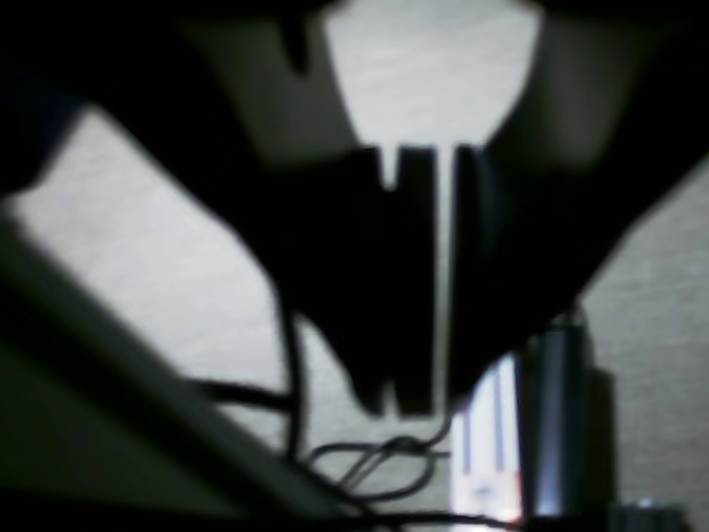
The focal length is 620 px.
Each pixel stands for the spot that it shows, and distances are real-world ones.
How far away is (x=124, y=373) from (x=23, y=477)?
0.025m

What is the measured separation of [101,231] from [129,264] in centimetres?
11.4

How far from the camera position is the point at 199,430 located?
152mm

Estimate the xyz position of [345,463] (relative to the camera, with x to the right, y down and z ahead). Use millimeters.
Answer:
(-12, 207, 633)

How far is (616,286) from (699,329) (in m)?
0.095

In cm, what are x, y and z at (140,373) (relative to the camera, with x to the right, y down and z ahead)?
(-4.5, 2.3, 13.6)

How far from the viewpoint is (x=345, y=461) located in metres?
0.635

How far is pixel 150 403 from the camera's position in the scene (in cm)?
13.8

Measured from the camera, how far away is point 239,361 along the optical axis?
0.767 metres

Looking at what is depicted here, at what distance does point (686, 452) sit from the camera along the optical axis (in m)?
0.513

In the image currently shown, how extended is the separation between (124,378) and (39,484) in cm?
2.3

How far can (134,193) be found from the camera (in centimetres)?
106.8

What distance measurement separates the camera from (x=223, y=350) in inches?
30.97

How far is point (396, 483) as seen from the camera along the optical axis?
59.8 cm

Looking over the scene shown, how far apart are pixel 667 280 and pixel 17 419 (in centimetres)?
64.6

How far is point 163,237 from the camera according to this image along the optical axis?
3.185 ft

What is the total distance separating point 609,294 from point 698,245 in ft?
0.364

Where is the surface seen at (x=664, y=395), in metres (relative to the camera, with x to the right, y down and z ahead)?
(0.292, 0.123, 0.551)
